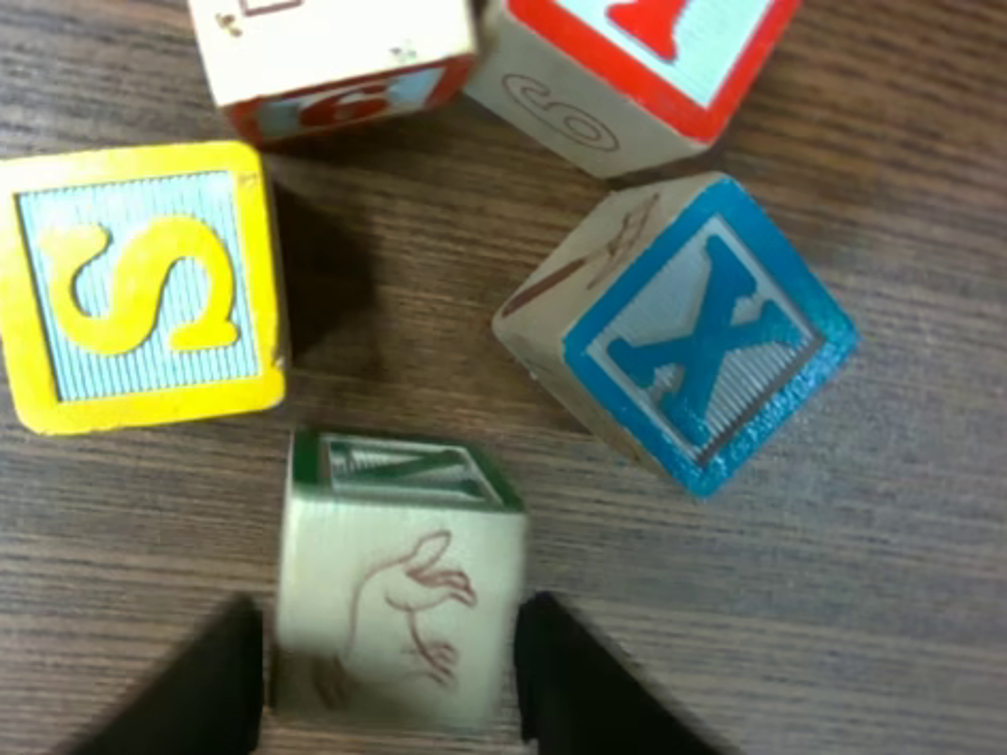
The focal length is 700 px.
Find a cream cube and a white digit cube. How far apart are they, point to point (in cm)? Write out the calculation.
Cream cube: pixel (406, 521), depth ≈ 8.4 cm
White digit cube: pixel (321, 65), depth ≈ 7.3 cm
Difference in the image plane ≈ 5.1 cm
Depth difference = 8.4 − 7.3 = 1.1 cm
Straight-line distance = √(difference in the image plane² + depth difference²) = √(5.1² + 1.1²) = 5.2 cm
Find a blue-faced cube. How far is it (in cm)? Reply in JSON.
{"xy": [677, 327], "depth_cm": 8.3}
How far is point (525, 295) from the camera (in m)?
0.104
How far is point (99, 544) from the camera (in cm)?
11.0
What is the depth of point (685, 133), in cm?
7.9
